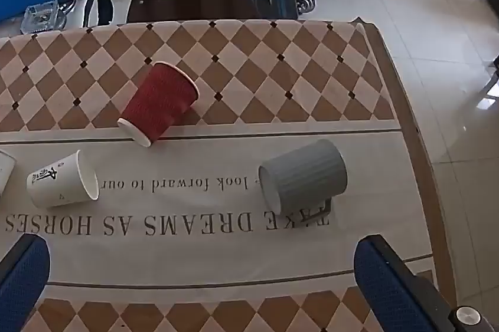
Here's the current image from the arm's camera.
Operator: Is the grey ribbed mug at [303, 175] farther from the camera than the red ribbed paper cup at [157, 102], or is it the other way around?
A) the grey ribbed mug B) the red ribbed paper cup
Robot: B)
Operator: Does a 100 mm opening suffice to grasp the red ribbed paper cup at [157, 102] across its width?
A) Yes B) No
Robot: A)
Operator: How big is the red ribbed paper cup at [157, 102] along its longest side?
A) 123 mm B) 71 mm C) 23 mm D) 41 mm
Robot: A)
